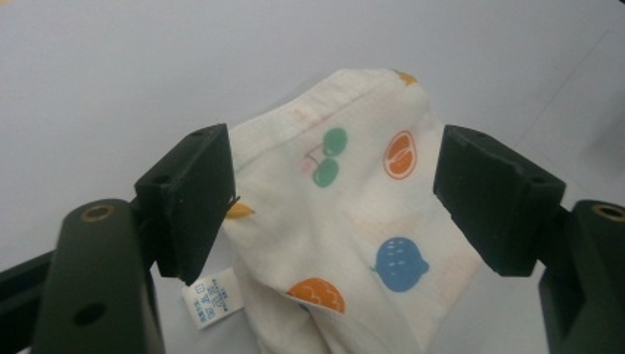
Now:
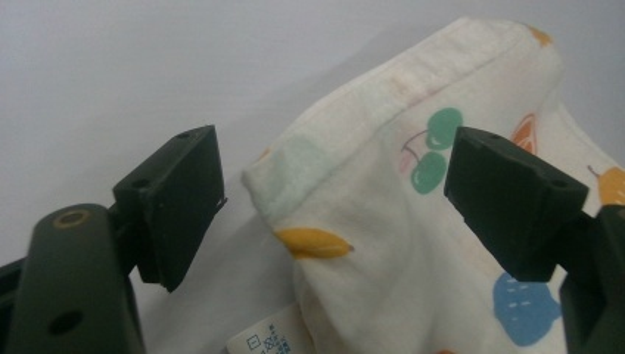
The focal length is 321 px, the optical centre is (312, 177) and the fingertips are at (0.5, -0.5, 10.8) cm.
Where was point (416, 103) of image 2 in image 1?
[314, 126]
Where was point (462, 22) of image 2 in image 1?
[339, 72]
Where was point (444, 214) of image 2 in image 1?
[340, 201]
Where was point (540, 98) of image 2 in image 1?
[411, 120]
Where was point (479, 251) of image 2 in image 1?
[367, 227]
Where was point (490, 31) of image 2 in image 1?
[360, 77]
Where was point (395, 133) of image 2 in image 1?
[299, 146]
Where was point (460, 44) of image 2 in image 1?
[339, 87]
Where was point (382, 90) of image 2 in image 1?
[288, 118]
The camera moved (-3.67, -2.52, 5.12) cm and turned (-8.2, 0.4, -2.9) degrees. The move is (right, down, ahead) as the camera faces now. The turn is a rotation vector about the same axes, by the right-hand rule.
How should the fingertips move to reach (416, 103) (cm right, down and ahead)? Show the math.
Match in image 1: (314, 126)
Lens distortion: small
Without the rotation = (314, 126) rotated by (8.2, -0.4, 2.9) degrees = (316, 78)
Parallax in x = 316 - 416 = -100 px
Pixels from centre = 316 - 312 = 4 px
Depth = (focal length · move right - pixels from centre · move ahead) / parallax = (321 · (-3.67) - 4 · 5.12) / (-100) = (-1178.07 - 20.48) / (-100) = -1198.55 / (-100) = 12.0 cm
Right of the camera = (x - centre x) · depth / focal length = (416 - 312) · 12.0 / 321 = 3.9 cm
Down from the camera = (y - centre y) · depth / focal length = (103 - 177) · 12.0 / 321 = -2.8 cm
From the fingertips = (right, down, depth) - fingertips = (3.9, -2.8, 12.0) - (0.5, -0.5, 10.8) = (3.4, -2.3, 1.2) cm
Between the fingers? no
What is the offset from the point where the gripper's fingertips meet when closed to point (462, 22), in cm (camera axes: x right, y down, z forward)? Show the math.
Match in image 1: (339, 72)
Lens distortion: small
Without the rotation = (339, 72) rotated by (8.2, -0.4, 2.9) degrees = (345, 20)
Parallax in x = 345 - 462 = -117 px
Pixels from centre = 345 - 312 = 33 px
Depth = (focal length · move right - pixels from centre · move ahead) / parallax = (321 · (-3.67) - 33 · 5.12) / (-117) = (-1178.07 - 168.96) / (-117) = -1347.03 / (-117) = 11.5 cm
Right of the camera = (x - centre x) · depth / focal length = (462 - 312) · 11.5 / 321 = 5.4 cm
Down from the camera = (y - centre y) · depth / focal length = (22 - 177) · 11.5 / 321 = -5.6 cm
From the fingertips = (right, down, depth) - fingertips = (5.4, -5.6, 11.5) - (0.5, -0.5, 10.8) = (4.9, -5.1, 0.7) cm
Between the fingers? no
